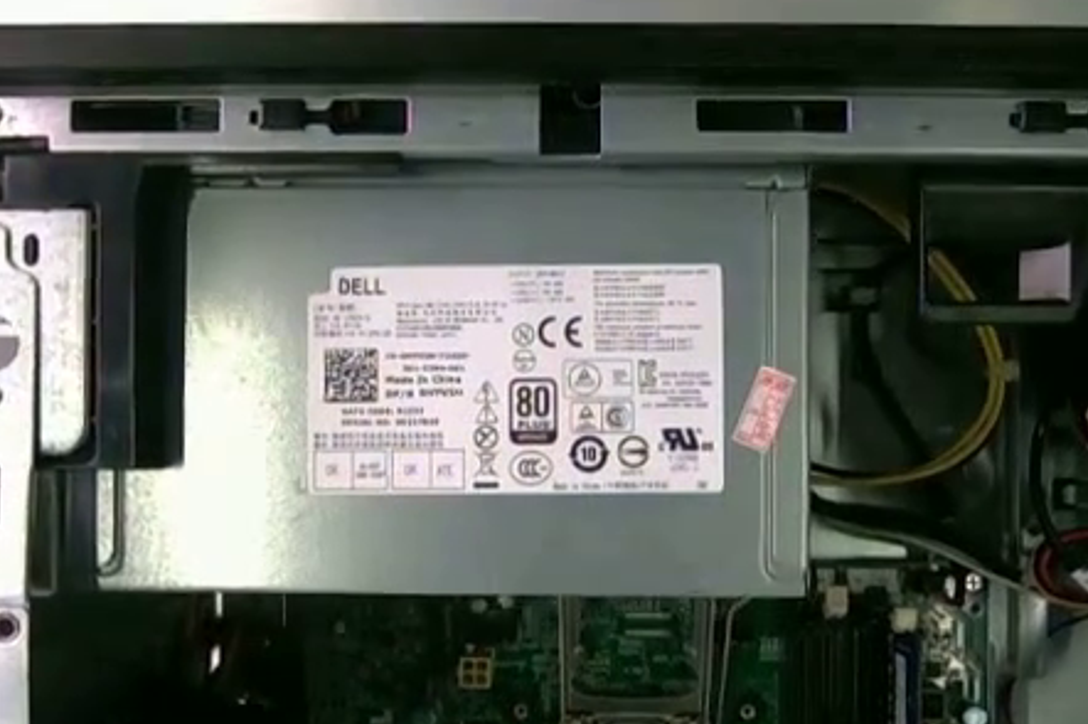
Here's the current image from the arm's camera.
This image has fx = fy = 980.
width of the large white printed label in scene: 4.2 cm
the grey metal power supply box width: 7.9 cm
the grey metal power supply box actual length: 11.6 cm
the large white printed label major axis length: 7.7 cm
